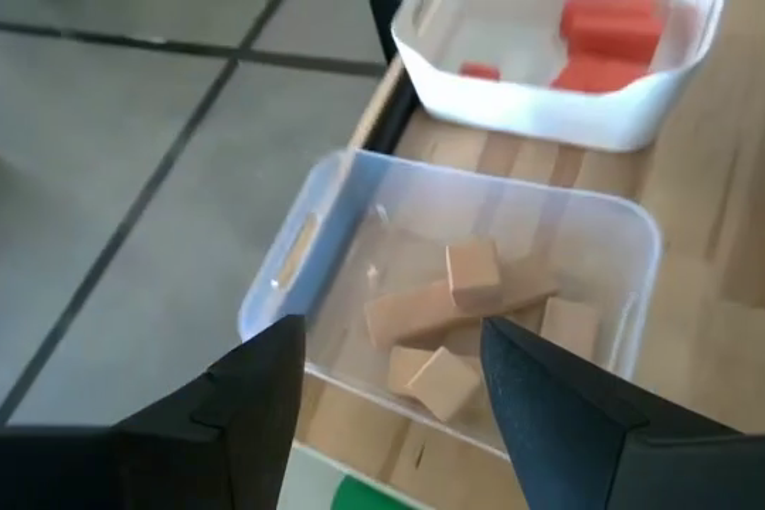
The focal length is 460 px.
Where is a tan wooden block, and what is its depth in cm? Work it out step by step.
Position in the image: (445, 384)
Opposite edges: (425, 404), (465, 362)
Size in pixels = √((465 − 425)² + (404 − 362)²) = 58 px
True size ≈ 3.2 cm
Depth = focal length × true size ÷ size in pixels = 460 × 3.2 ÷ 58 = 25.4 cm
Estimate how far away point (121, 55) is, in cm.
239.9
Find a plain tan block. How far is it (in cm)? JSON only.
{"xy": [571, 320], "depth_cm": 26.8}
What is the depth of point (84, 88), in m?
2.362
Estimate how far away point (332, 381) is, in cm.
31.3
